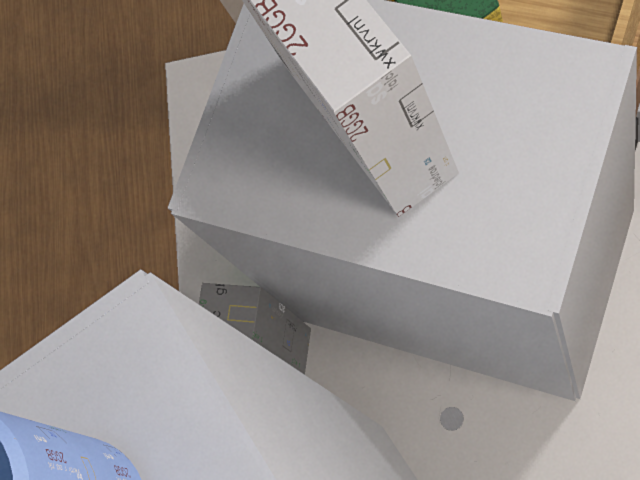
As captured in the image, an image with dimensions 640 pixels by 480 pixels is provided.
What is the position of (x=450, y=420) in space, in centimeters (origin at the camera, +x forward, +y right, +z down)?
(119.8, 13.7, 18.9)

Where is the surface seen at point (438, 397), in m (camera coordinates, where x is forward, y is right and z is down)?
(1.210, 0.125, 0.167)

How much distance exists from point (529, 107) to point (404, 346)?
1.333ft

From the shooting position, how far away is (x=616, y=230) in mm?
1076

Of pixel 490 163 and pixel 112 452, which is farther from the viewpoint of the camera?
pixel 490 163

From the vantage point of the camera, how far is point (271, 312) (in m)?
1.128

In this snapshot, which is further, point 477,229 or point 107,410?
point 477,229

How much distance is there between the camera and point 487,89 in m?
0.870

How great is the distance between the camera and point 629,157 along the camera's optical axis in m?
1.014

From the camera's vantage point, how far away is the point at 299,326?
4.011 feet

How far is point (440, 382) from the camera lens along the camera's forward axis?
1.214 meters

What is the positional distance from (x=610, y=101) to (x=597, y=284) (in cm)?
23.9

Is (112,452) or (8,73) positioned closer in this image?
(112,452)

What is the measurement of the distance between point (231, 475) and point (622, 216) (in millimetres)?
633

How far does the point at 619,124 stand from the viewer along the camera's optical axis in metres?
0.870

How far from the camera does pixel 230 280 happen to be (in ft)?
4.291

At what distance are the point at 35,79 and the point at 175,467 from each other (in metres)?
2.027
